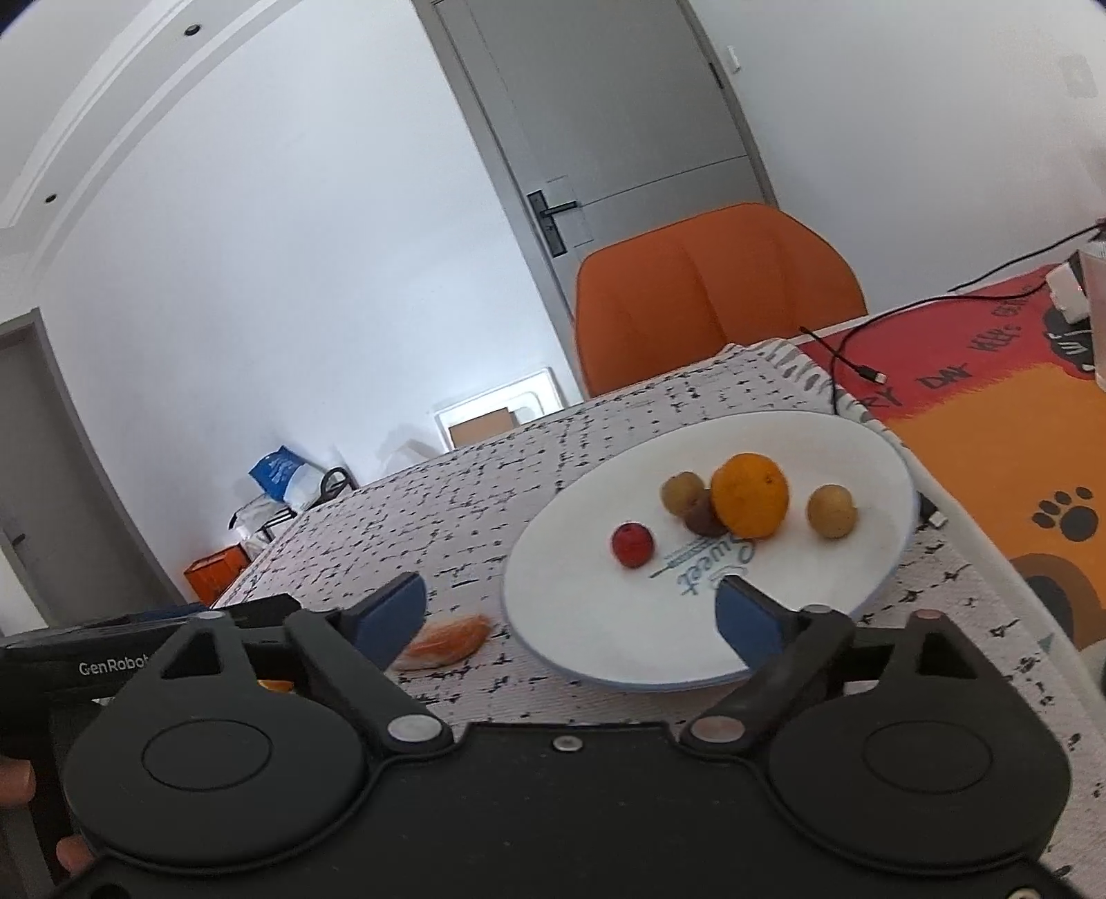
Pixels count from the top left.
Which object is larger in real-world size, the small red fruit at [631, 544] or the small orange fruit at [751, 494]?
The small orange fruit.

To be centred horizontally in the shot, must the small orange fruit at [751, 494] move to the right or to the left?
Left.

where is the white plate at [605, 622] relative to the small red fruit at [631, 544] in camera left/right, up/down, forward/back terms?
Left by 16 mm / down by 35 mm / back by 29 mm.

